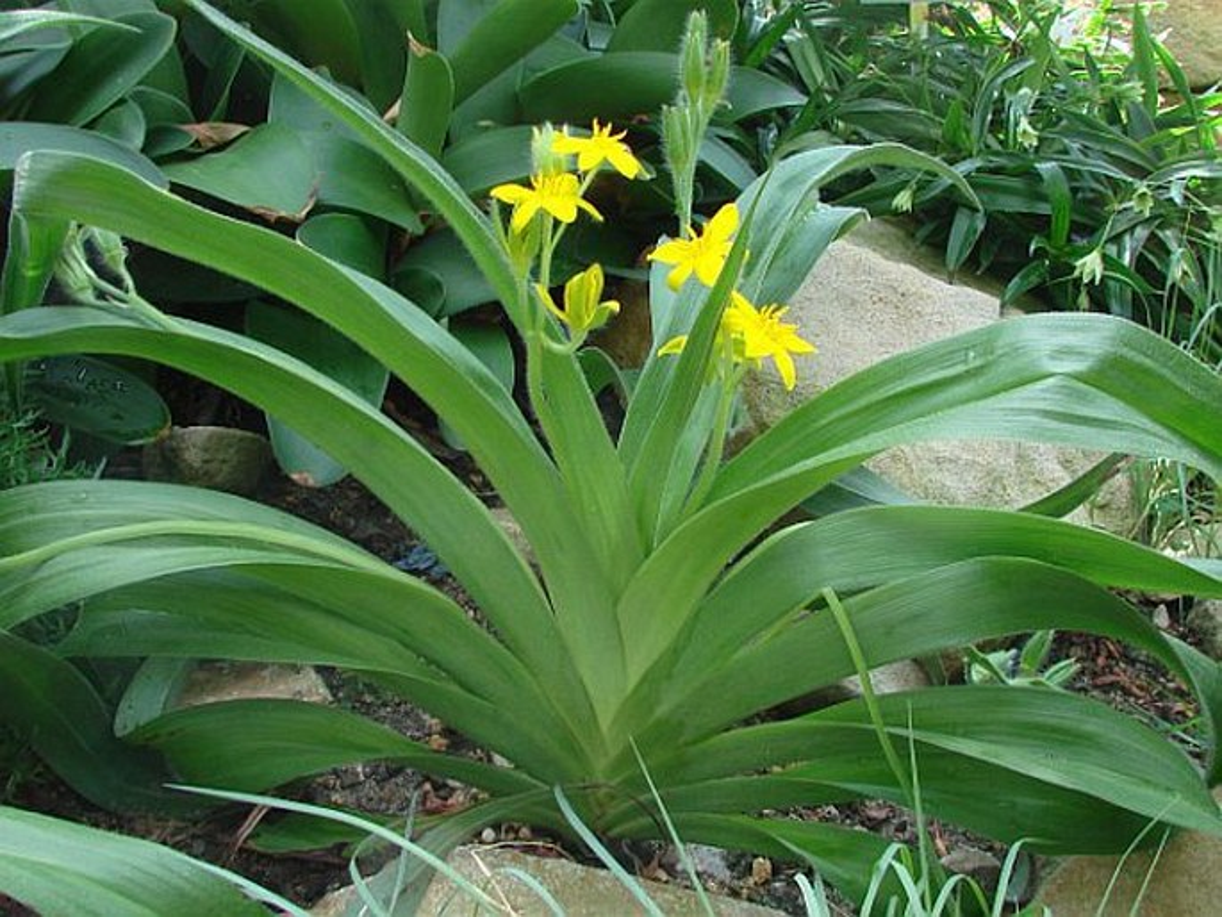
Prompt: Give me the depth of the unopened flower bud seen at (694,56).
Response: 1.18m.

Prompt: I want to know how far the long strap-shaped leaf seen at (391,348) is from the camera.
Response: 1.22m.

Prompt: Measure how far the yellow flower seen at (755,338) and the surface at (120,411) are from each other.
Response: 0.54m.

Prompt: distance the unopened flower bud seen at (694,56) and the broad dark green leaf seen at (295,746)
Response: 0.47m.

Prompt: Does the surface at (120,411) or the broad dark green leaf seen at (295,746) sit farther from the camera?
Response: The surface at (120,411).

Prompt: From this vantage point, how far off is the yellow flower seen at (755,338)?
Response: 1.18m.

Prompt: Please determine how far apart the long strap-shaped leaf seen at (391,348) and the surface at (821,546) are.
Response: 0.26m.

Prompt: Where along the depth axis is the surface at (821,546), counting from the camera?
Response: 1.22m.

